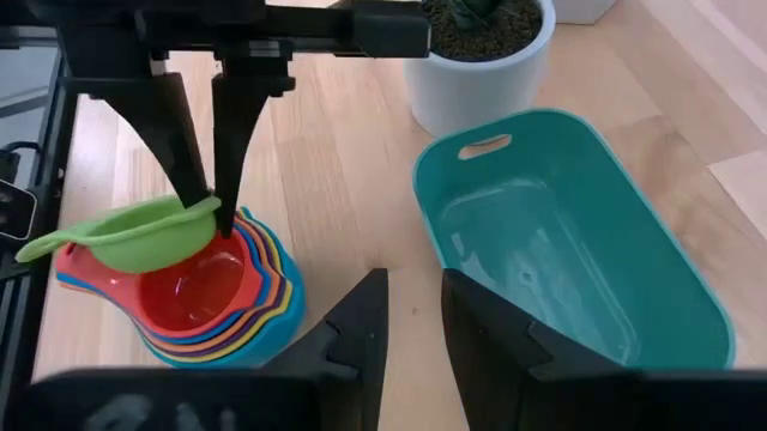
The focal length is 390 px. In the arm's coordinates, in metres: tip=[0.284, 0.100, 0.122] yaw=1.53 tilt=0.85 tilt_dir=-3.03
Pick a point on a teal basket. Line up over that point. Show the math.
Teal basket: pixel (563, 240)
Where the gripper would land: (438, 348)
Error right in the picture ≈ 0.082 m
Error up in the picture ≈ 0.061 m
Picture right, in the arm's axes = (cos(yaw), sin(yaw)) = (cos(1.53), sin(1.53)) = (0.041, 0.999)
Picture up, in the arm's axes = (-sin(yaw), cos(yaw)) = (-0.999, 0.041)
Move = error right × picture right + error up × picture up = 0.082 × (0.041, 0.999) + 0.061 × (-0.999, 0.041) = (-0.058, 0.084) m
Target = tip + move = (0.284, 0.100) + (-0.058, 0.084) = (0.226, 0.184) m
Length of the move = √((-0.058)² + 0.084²) = 0.102 m
Lined up before the move (within 0.02 m)? 0.102 ≥ 0.02, so no
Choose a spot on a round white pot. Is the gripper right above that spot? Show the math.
Round white pot: pixel (481, 48)
Where the gripper would land: (438, 348)
Error right in the picture ≈ 0.038 m
Error up in the picture ≈ 0.162 m
Picture right, in the arm's axes = (cos(yaw), sin(yaw)) = (cos(1.53), sin(1.53)) = (0.041, 0.999)
Picture up, in the arm's axes = (-sin(yaw), cos(yaw)) = (-0.999, 0.041)
Move = error right × picture right + error up × picture up = 0.038 × (0.041, 0.999) + 0.162 × (-0.999, 0.041) = (-0.160, 0.045) m
Target = tip + move = (0.284, 0.100) + (-0.160, 0.045) = (0.124, 0.145) m
Length of the move = √((-0.160)² + 0.045²) = 0.166 m
Lined up (within 0.02 m)? 0.166 ≥ 0.02, so no
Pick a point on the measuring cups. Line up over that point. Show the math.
Measuring cups: pixel (205, 298)
Where the gripper would land: (438, 348)
Error right in the picture ≈ -0.120 m
Error up in the picture ≈ 0.020 m
Picture right, in the arm's axes = (cos(yaw), sin(yaw)) = (cos(1.53), sin(1.53)) = (0.041, 0.999)
Picture up, in the arm's axes = (-sin(yaw), cos(yaw)) = (-0.999, 0.041)
Move = error right × picture right + error up × picture up = -0.120 × (0.041, 0.999) + 0.020 × (-0.999, 0.041) = (-0.025, -0.119) m
Target = tip + move = (0.284, 0.100) + (-0.025, -0.119) = (0.259, -0.019) m
Length of the move = √((-0.025)² + (-0.119)²) = 0.122 m
Lined up before the move (within 0.02 m)? 0.122 ≥ 0.02, so no
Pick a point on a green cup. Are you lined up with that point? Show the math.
Green cup: pixel (132, 234)
Where the gripper would land: (438, 348)
Error right in the picture ≈ -0.103 m
Error up in the picture ≈ 0.024 m
Picture right, in the arm's axes = (cos(yaw), sin(yaw)) = (cos(1.53), sin(1.53)) = (0.041, 0.999)
Picture up, in the arm's axes = (-sin(yaw), cos(yaw)) = (-0.999, 0.041)
Move = error right × picture right + error up × picture up = -0.103 × (0.041, 0.999) + 0.024 × (-0.999, 0.041) = (-0.028, -0.102) m
Target = tip + move = (0.284, 0.100) + (-0.028, -0.102) = (0.256, -0.002) m
Length of the move = √((-0.028)² + (-0.102)²) = 0.106 m
Lined up (within 0.02 m)? 0.106 ≥ 0.02, so no
